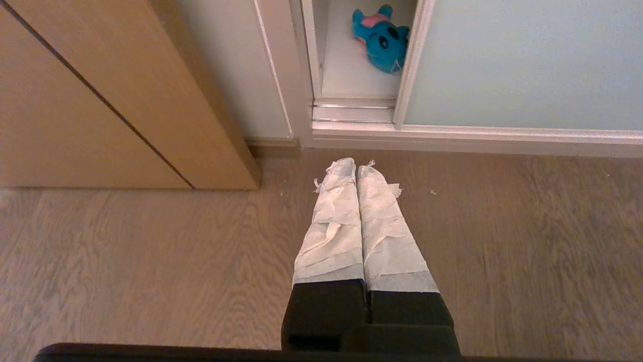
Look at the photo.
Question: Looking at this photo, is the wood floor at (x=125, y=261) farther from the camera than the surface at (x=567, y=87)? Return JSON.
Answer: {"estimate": true}

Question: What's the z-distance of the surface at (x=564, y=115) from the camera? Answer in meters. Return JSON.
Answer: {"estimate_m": 0.696}

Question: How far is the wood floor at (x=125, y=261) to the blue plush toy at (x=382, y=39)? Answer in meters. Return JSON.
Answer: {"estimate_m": 0.798}

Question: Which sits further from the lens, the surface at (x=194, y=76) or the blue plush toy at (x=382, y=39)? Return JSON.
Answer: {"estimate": "blue plush toy at (x=382, y=39)"}

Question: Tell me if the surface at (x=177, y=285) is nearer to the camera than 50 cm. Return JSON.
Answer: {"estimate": false}

